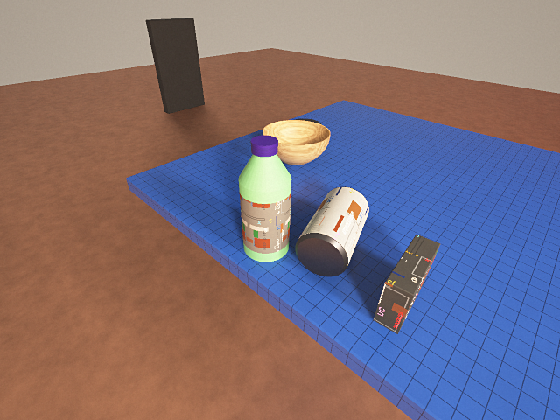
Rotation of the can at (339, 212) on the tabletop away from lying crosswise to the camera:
65°
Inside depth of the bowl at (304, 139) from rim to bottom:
60 millimeters
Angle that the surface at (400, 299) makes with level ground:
90°
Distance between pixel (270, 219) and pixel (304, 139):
358 millimeters
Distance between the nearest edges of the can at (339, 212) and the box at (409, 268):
49 millimeters
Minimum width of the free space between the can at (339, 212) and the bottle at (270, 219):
19 millimeters
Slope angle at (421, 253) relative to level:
0°
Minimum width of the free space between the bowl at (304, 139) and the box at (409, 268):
272 millimeters
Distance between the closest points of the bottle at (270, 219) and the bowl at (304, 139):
176 millimeters
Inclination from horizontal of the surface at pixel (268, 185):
59°
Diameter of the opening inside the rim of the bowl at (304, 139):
132 millimeters
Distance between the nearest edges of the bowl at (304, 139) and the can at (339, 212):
142 millimeters
